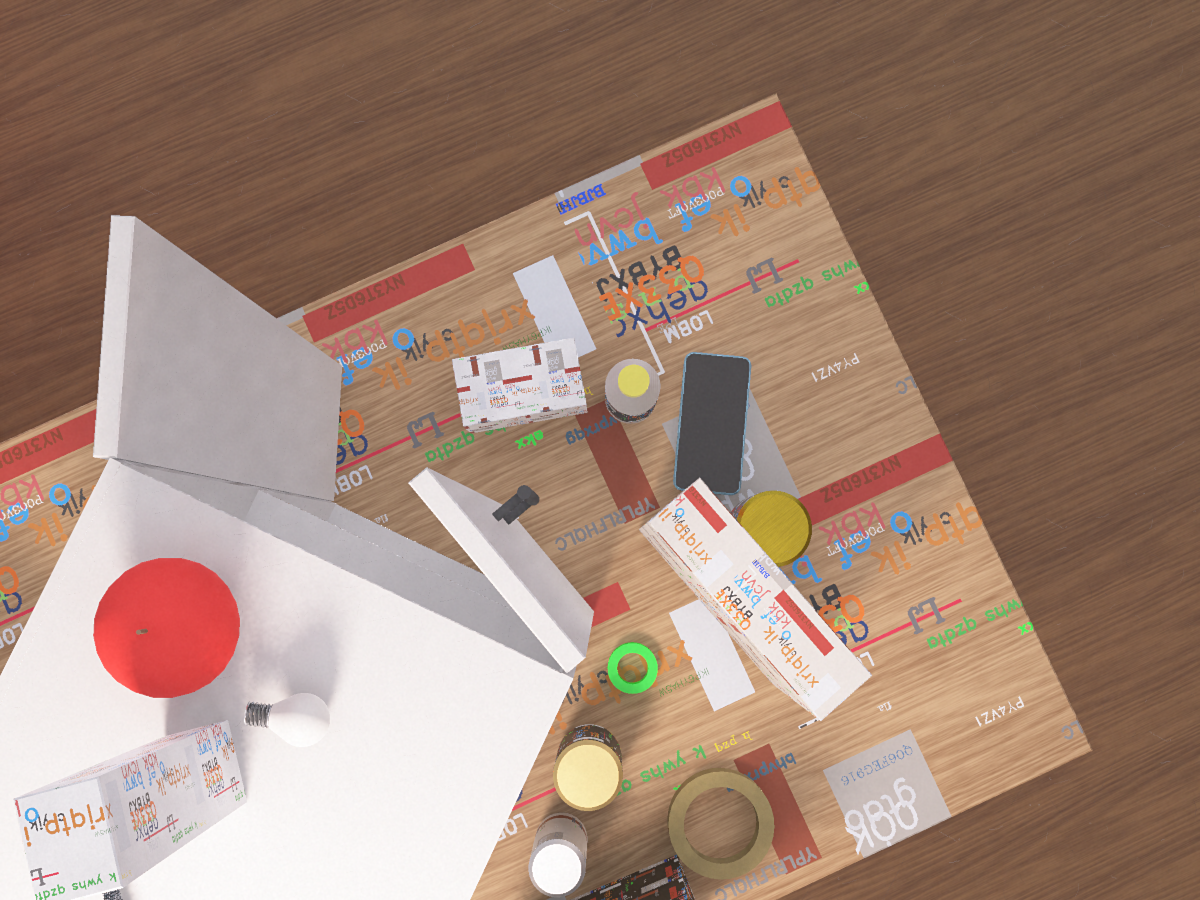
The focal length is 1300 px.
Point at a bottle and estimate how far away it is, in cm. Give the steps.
Location: (631, 390)
Edge pixels: (605, 391), (659, 391)
Size in the image = 659 - 605 = 54 px
True size ≈ 5.2 cm
Depth = focal length · true size / size in the image = 1300 · 5.2 / 54 = 125.2 cm
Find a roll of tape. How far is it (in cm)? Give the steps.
Location: (642, 682)
Edge pixels: (633, 642), (633, 693)
Size in the image = 693 - 642 = 51 px
True size ≈ 5.2 cm
Depth = focal length · true size / size in the image = 1300 · 5.2 / 51 = 132.5 cm
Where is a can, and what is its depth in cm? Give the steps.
Location: (776, 524)
Edge pixels: (755, 495), (803, 551)
Size in the image = √((803 - 755)² + (551 - 495)²) = 74 px
True size ≈ 7.1 cm
Depth = focal length · true size / size in the image = 1300 · 7.1 / 74 = 124.7 cm
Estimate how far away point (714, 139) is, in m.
1.399
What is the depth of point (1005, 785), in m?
1.343
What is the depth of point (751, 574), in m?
1.056
